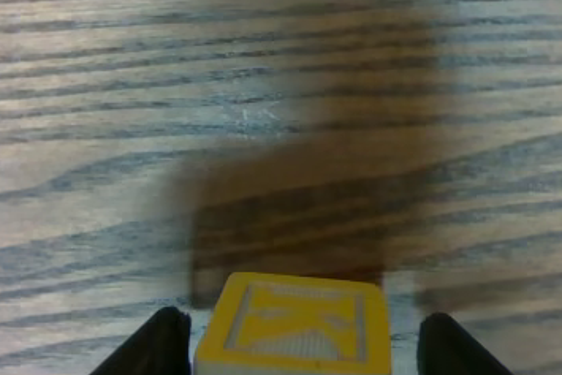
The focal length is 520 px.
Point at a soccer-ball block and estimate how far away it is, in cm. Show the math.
Pixel: (295, 348)
Endpoints: (195, 354), (390, 354)
Size in pixels = 390 - 195 = 195 px
True size ≈ 3.0 cm
Depth = focal length * true size / size in pixels = 520 * 3.0 / 195 = 8.0 cm
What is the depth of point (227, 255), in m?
0.104
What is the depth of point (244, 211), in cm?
10.2
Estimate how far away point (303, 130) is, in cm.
9.8
